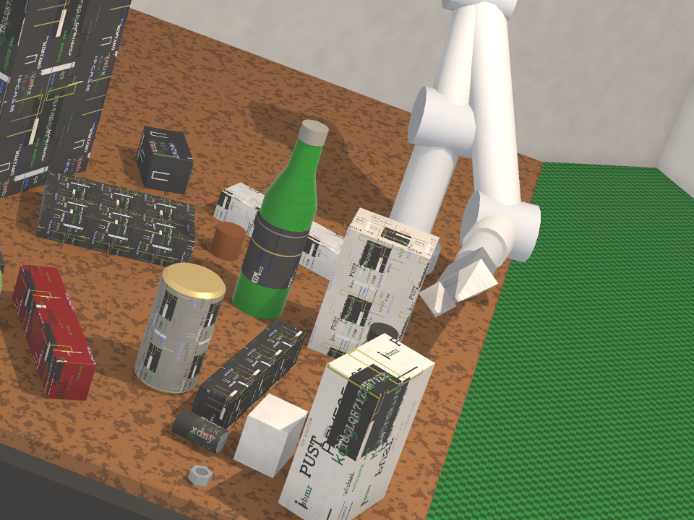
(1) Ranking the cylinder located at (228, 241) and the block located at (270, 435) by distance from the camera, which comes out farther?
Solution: The cylinder
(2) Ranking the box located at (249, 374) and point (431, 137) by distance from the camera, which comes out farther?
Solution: Point (431, 137)
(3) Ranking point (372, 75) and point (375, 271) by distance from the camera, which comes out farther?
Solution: Point (372, 75)
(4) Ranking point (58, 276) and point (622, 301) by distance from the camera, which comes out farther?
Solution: Point (622, 301)
